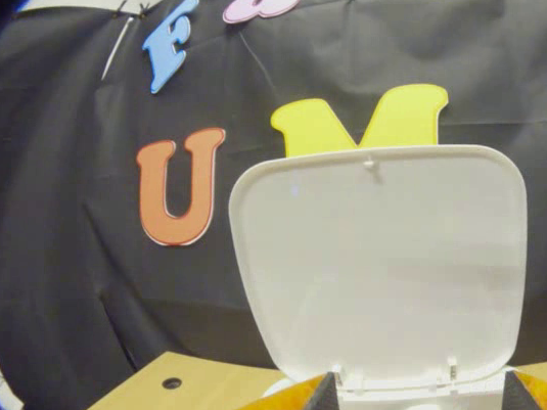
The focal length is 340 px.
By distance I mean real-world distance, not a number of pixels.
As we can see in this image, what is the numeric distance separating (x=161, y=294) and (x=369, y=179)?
0.798 m

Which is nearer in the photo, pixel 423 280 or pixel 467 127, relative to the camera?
pixel 423 280

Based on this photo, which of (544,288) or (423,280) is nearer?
(423,280)

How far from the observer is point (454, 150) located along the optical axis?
0.176m

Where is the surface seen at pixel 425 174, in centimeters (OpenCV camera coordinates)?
(9.2, -2.3, 18.4)

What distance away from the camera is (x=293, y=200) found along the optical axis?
21.6cm

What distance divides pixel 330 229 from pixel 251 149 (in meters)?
0.525

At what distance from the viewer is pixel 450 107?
0.496 meters

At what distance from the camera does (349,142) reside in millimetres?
591

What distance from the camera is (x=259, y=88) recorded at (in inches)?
27.59

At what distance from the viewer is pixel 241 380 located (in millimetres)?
669

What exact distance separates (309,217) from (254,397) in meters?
0.596

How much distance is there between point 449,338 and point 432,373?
0.128ft

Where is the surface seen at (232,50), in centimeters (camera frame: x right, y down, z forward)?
(-15.3, -43.5, 75.1)

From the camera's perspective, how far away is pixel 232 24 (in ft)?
2.495

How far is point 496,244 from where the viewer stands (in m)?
0.168

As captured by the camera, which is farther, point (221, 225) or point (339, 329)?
point (221, 225)

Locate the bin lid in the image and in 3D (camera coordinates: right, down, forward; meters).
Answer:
(378, 261), at (0.068, 0.042, 0.200)
